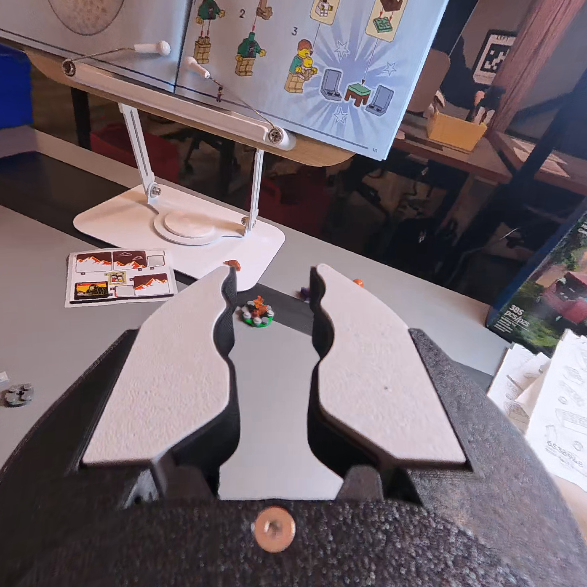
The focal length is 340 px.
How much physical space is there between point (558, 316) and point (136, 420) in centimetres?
44.5

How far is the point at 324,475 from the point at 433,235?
1864mm

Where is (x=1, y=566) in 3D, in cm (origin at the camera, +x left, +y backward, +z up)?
(4.2, -4.7, -3.9)

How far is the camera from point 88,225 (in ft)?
1.226

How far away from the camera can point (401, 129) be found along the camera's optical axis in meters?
1.467

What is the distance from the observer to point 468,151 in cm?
148.1

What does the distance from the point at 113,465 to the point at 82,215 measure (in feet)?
1.348

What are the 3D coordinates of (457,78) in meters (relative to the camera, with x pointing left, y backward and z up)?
(-0.764, -1.638, 1.012)

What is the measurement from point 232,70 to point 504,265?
7.262 feet

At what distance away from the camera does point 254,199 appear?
0.397 meters

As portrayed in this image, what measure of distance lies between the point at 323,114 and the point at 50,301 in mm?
283

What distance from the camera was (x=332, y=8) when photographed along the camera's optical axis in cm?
25.4

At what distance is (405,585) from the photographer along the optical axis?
0.149 ft

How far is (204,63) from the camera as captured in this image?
273 millimetres

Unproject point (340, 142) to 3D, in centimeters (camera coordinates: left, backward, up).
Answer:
(-3.8, -28.5, 12.7)

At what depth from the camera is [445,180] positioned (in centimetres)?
147.4

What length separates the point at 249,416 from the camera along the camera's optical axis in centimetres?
25.7

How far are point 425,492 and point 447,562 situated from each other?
0.040ft
